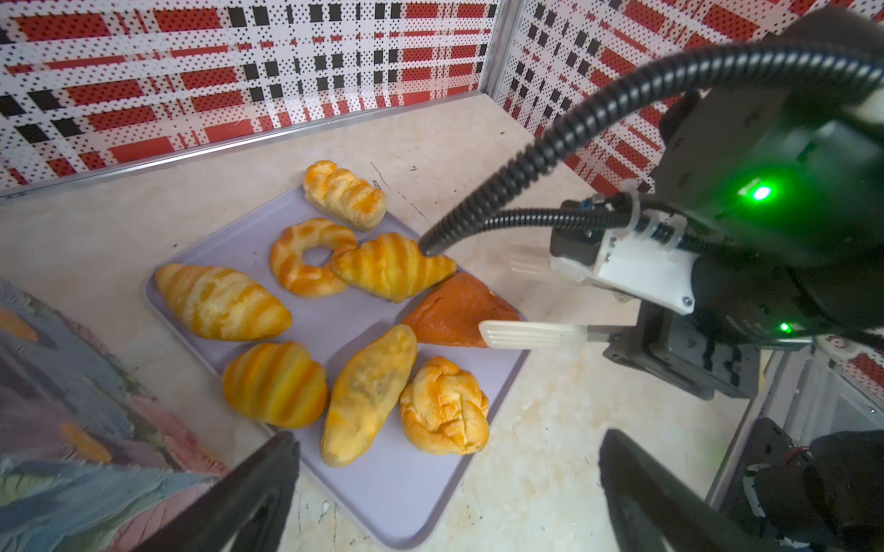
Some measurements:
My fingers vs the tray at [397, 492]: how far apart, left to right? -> 0.045 m left
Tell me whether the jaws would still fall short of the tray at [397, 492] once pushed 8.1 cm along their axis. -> yes
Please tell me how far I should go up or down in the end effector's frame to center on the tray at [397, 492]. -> 0.209 m down
